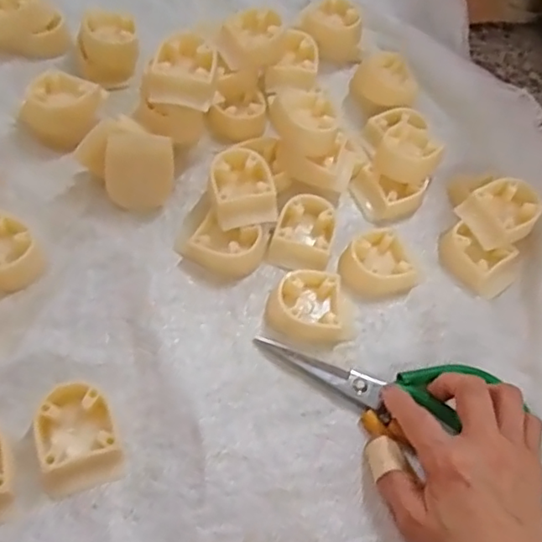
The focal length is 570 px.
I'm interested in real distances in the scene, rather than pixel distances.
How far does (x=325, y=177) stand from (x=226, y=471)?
23.6 centimetres

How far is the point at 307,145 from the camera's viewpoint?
1.465 ft

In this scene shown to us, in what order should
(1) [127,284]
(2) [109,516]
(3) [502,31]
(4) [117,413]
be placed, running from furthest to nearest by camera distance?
(3) [502,31], (1) [127,284], (4) [117,413], (2) [109,516]

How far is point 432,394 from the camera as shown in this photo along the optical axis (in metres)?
0.389

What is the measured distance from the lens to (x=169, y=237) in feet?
1.431

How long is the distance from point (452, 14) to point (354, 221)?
295 mm

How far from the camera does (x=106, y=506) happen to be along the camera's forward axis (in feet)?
1.081

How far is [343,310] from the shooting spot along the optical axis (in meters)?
0.420

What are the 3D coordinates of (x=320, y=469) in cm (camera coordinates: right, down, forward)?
(3.1, 12.5, 36.0)

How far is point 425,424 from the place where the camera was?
0.338m

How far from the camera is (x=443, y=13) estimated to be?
0.608 metres

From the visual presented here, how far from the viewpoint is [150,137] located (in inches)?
15.74

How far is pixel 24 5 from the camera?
493mm

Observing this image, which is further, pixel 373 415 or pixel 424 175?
pixel 424 175

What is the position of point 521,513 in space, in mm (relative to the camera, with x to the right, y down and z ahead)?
(140, 135, 319)

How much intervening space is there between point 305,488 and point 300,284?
13.7 cm

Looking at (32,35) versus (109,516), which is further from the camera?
(32,35)

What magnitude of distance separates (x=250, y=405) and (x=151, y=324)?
8.6cm

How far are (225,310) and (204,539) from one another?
14.9 cm

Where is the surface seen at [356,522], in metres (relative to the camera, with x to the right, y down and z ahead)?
(0.052, 0.153, 0.348)

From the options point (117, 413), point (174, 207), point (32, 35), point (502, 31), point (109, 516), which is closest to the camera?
point (109, 516)

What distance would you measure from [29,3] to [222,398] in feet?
1.250
